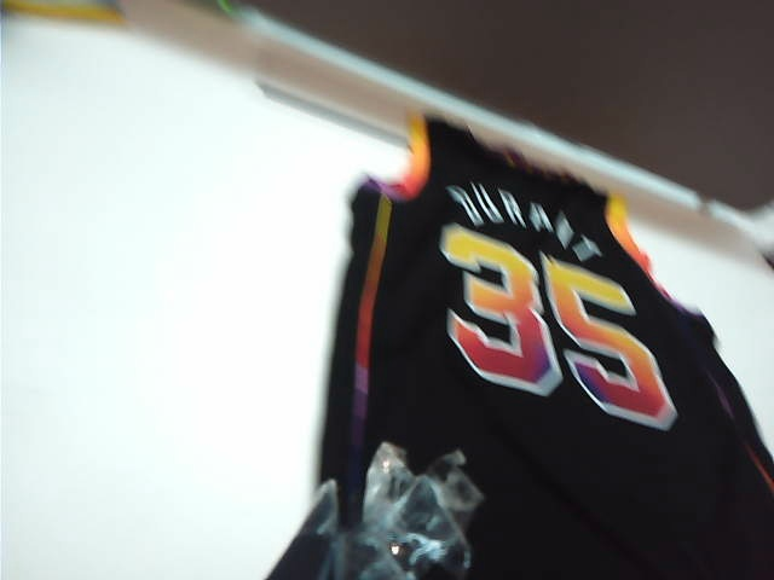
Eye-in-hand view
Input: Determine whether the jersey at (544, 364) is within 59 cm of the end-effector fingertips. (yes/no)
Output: yes
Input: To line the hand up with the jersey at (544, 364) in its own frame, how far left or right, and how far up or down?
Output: right 12.3 cm, down 18.2 cm
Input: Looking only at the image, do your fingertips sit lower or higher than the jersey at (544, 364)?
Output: lower
